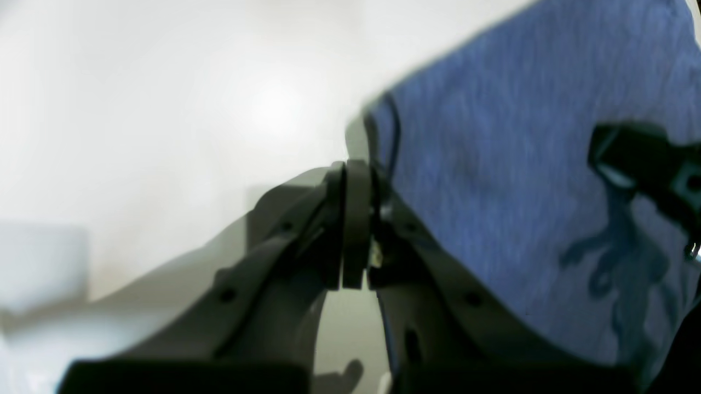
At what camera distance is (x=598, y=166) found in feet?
0.597

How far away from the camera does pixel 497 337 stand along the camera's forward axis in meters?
0.055

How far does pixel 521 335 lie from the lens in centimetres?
5.6

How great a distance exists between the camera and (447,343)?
2.42 inches

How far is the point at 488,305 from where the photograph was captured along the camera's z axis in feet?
0.205

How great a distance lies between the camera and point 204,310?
5.9cm

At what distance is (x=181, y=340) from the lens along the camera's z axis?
5.2cm

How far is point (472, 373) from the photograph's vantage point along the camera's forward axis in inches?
1.59

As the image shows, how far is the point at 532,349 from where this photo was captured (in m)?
0.053
